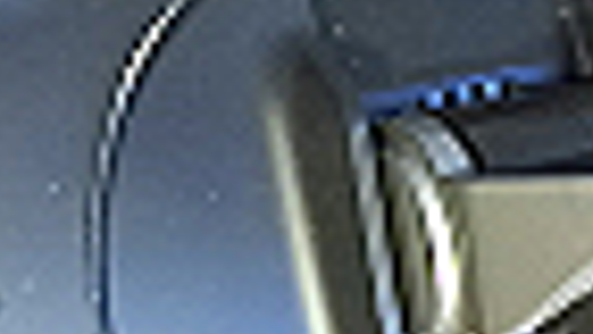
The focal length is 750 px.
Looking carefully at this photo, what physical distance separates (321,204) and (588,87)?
15.5 cm

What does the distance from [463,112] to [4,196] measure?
8.61 inches

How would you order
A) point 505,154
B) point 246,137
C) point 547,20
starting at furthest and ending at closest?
point 547,20 > point 246,137 > point 505,154

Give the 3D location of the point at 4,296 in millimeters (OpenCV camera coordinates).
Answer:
(-130, 59, 366)

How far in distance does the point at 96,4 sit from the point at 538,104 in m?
0.226

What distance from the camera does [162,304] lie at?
0.381m

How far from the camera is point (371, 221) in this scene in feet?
1.204

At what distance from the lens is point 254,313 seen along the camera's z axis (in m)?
0.389

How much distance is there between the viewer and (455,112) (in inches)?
14.34

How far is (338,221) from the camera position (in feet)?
1.244

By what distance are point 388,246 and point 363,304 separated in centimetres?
3.3

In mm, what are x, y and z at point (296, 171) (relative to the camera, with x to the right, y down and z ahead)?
(1, 2, 394)

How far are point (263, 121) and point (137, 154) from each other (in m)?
0.064

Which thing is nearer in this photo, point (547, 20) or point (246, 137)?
point (246, 137)

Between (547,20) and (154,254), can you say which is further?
(547,20)

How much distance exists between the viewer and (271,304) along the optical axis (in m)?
0.391

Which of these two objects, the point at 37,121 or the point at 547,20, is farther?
the point at 547,20

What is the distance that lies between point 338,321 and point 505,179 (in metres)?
0.136

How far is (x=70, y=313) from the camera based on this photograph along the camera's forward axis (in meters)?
0.371

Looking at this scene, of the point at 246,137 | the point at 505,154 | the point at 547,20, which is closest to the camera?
the point at 505,154

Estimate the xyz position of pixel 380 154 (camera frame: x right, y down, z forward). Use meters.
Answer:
(0.042, -0.006, 0.371)

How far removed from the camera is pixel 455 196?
0.315 meters

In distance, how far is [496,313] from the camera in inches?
11.97
